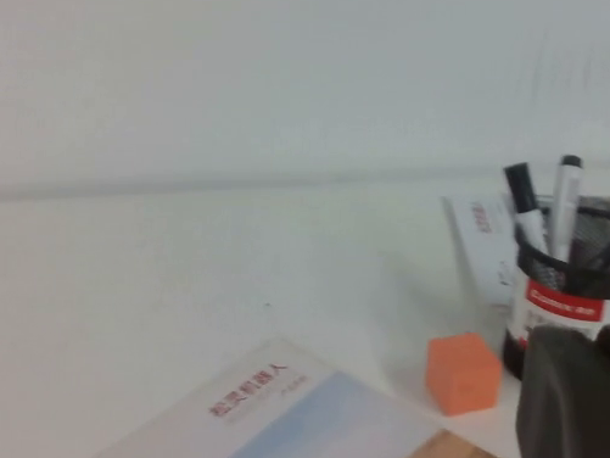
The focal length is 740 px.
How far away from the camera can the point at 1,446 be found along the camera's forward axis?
0.476 m

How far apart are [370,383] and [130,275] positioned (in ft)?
0.832

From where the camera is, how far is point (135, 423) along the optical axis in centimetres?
49.5

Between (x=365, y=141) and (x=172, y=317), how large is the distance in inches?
11.33

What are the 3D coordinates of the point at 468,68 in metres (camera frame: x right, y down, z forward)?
(0.161, -0.159, 0.732)

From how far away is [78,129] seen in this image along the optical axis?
74.2cm

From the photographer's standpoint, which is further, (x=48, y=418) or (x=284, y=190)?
(x=284, y=190)

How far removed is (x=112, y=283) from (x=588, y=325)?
0.394 m

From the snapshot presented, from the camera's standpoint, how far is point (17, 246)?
71.2cm

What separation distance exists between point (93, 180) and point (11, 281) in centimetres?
15.7

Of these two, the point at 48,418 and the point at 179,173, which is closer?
the point at 48,418

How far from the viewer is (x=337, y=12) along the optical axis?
0.695m

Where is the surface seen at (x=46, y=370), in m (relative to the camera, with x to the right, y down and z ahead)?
(-0.190, 0.104, 0.546)

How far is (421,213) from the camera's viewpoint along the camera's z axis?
2.543ft

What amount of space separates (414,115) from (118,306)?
13.84 inches

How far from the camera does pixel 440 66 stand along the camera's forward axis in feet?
2.392

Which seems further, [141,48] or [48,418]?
[141,48]

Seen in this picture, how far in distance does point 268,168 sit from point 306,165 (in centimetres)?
4.0

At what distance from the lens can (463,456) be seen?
18.39 inches

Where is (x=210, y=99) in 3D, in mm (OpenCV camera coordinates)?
(-95, -130, 735)

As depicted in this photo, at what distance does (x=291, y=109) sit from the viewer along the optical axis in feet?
2.444
